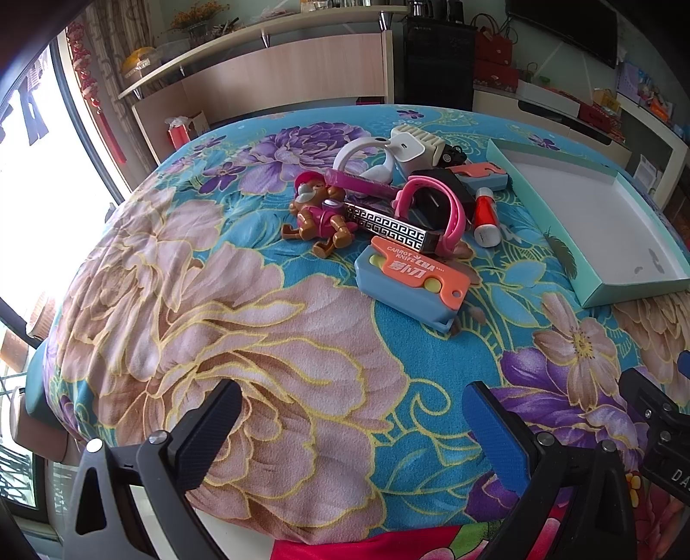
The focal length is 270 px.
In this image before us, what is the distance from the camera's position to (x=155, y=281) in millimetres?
198

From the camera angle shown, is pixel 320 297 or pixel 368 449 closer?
pixel 368 449

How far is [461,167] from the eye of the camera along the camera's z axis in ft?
0.751

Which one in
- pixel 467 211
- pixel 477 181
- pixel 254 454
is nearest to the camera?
pixel 254 454

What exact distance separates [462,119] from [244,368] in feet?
1.567

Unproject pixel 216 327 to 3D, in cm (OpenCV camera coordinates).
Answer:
(-9.2, 1.6, 16.5)

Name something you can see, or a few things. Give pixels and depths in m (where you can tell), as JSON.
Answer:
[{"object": "wooden counter", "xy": [276, 69]}, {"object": "white charger", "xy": [410, 146], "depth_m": 0.200}, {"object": "patterned harmonica", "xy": [390, 228], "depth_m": 0.172}, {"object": "pink band", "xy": [455, 206]}, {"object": "brown monkey toy", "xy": [321, 213], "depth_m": 0.184}, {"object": "shallow teal tray", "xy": [556, 228], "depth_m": 0.162}]

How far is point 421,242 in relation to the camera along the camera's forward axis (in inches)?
6.22

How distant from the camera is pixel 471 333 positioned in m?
0.147

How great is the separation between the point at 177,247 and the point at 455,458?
0.280m

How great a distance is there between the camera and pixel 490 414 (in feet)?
0.266

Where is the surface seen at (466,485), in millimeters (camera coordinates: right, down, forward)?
(59, 93, 102)

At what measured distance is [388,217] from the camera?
0.172 m

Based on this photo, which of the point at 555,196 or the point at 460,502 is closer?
the point at 460,502

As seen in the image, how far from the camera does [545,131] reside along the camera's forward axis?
338 millimetres

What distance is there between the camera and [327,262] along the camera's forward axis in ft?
0.609

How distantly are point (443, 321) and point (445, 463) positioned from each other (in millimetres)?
78

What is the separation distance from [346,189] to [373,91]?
139.0 centimetres
